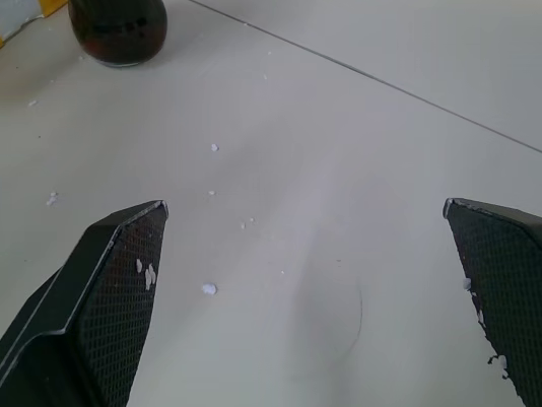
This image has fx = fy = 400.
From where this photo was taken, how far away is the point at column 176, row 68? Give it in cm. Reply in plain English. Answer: From the viewpoint of this photo, the point at column 176, row 68 is 24.1 centimetres away.
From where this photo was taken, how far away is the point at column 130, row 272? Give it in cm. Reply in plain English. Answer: From the viewpoint of this photo, the point at column 130, row 272 is 7.5 centimetres away.
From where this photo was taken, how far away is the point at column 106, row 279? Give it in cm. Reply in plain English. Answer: From the viewpoint of this photo, the point at column 106, row 279 is 6.5 centimetres away.
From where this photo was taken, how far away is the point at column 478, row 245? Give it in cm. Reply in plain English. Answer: From the viewpoint of this photo, the point at column 478, row 245 is 8.9 centimetres away.
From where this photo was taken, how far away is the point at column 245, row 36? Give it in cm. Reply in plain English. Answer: From the viewpoint of this photo, the point at column 245, row 36 is 25.9 centimetres away.
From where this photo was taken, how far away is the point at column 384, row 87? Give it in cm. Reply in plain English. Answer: From the viewpoint of this photo, the point at column 384, row 87 is 24.6 centimetres away.
